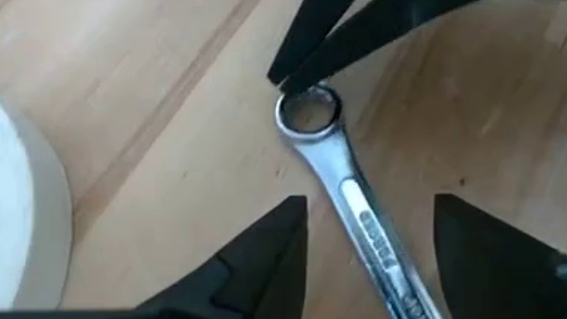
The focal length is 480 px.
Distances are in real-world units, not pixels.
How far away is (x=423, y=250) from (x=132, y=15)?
0.392ft

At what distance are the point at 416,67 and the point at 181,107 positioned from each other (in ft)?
0.241

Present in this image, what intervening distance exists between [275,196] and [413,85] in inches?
2.13

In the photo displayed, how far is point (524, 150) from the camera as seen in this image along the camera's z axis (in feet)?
0.438

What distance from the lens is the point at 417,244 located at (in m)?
0.128

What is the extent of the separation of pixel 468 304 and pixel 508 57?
9.2 cm

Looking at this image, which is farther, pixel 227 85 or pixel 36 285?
pixel 227 85

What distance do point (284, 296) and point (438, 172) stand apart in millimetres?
71

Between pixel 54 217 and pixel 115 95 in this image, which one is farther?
pixel 115 95

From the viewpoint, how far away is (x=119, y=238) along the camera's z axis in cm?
13.6

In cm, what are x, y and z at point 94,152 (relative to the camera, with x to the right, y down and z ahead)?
(-5.5, -0.2, 14.6)

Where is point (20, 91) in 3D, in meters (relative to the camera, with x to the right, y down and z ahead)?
(-0.082, -0.022, 0.156)

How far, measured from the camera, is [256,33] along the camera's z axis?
156mm

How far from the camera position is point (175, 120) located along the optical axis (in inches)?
5.80

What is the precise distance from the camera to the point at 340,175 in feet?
0.434

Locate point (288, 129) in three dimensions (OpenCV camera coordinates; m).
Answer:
(0.002, -0.009, 0.137)

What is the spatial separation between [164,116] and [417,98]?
0.254ft

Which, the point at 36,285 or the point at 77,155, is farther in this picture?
the point at 77,155

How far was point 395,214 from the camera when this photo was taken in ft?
0.430

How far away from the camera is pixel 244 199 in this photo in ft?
0.449

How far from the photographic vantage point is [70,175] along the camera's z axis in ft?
0.473
